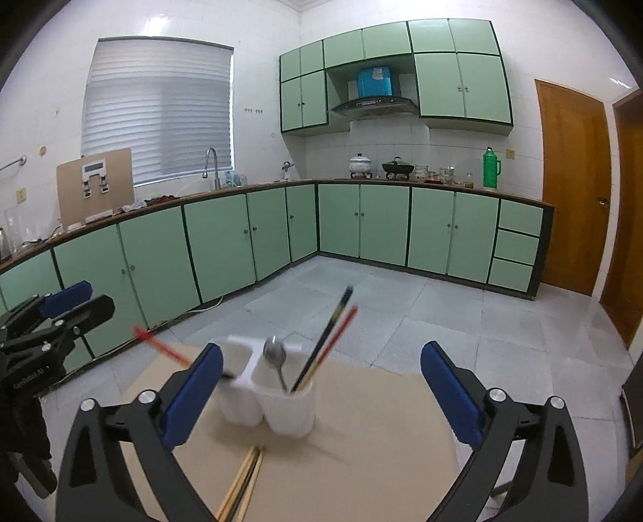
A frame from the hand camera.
distance from camera to the spot at (343, 151)? No need to be exact.

2.6 metres

Depth of the spot at (166, 124) from the viewer? No need to be exact.

1.5 metres

Depth-wise, which is further back, the spot at (466, 453) or the spot at (318, 134)?

the spot at (318, 134)

Find the depth of the spot at (469, 160). No need to be exact.

1.9 metres

How far apart, point to point, are the spot at (469, 160) and the spot at (318, 134)? No need to be exact.

1.8 metres

depth from camera for the spot at (188, 130)
No need to be exact.

1.6 metres

Can you measure the spot at (188, 130) to the spot at (343, 151)? No need to be exact.

1.7 metres

Let me know the depth of the spot at (226, 260). No need to be exact.

1.7 metres

